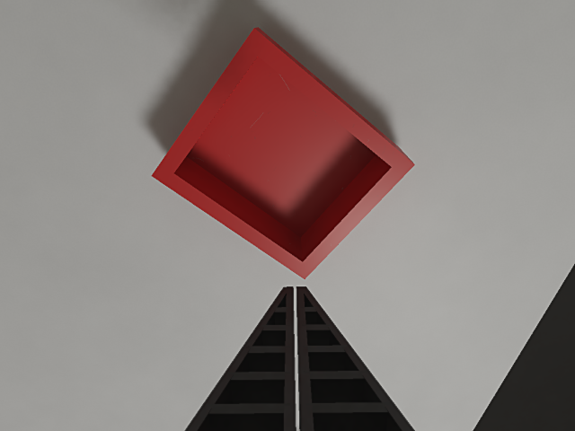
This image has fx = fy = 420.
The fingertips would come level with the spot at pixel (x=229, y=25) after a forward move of 11 cm.
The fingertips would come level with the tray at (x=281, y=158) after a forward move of 11 cm.
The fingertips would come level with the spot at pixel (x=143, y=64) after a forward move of 11 cm.
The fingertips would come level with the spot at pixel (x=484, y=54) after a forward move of 11 cm.
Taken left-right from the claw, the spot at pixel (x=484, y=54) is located 9 cm right.
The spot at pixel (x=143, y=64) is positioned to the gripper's left.
